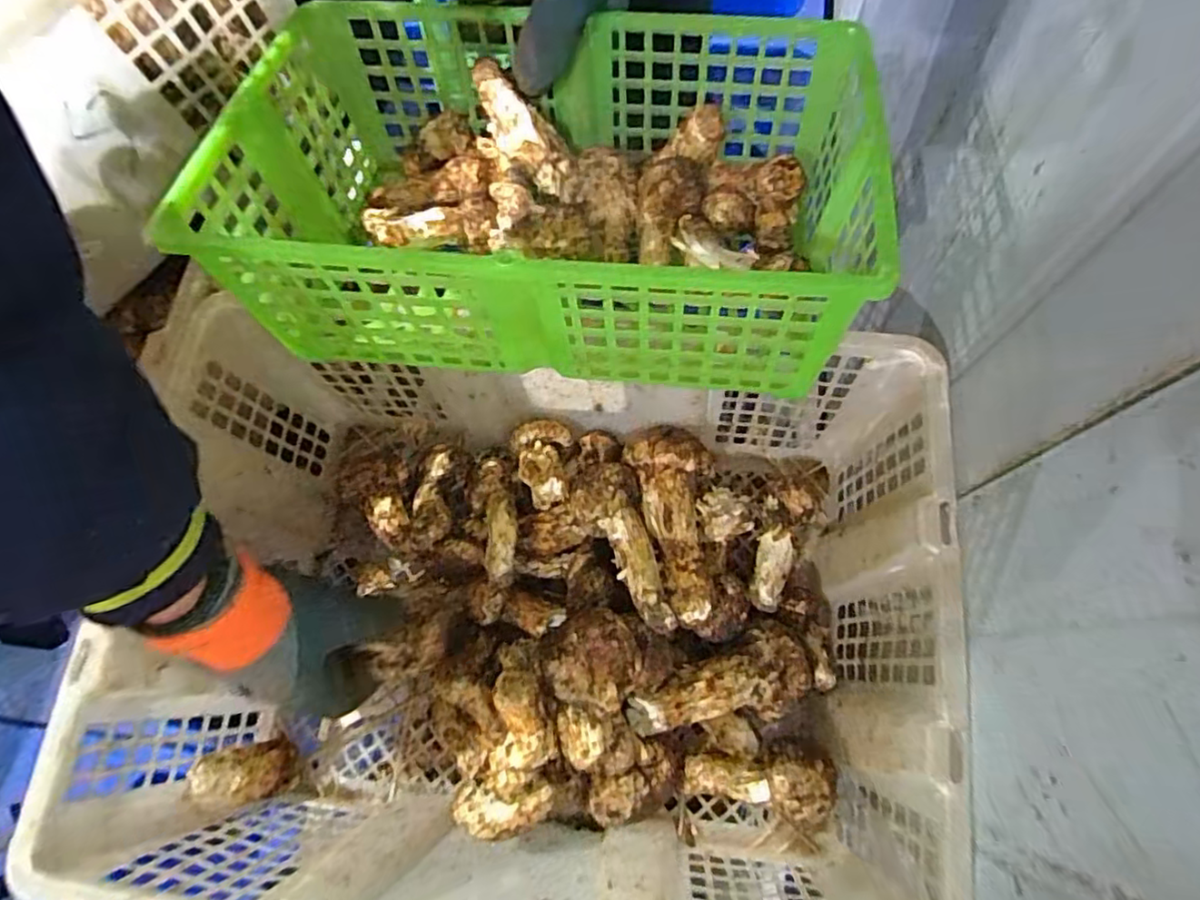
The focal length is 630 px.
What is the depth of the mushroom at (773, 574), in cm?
47.2
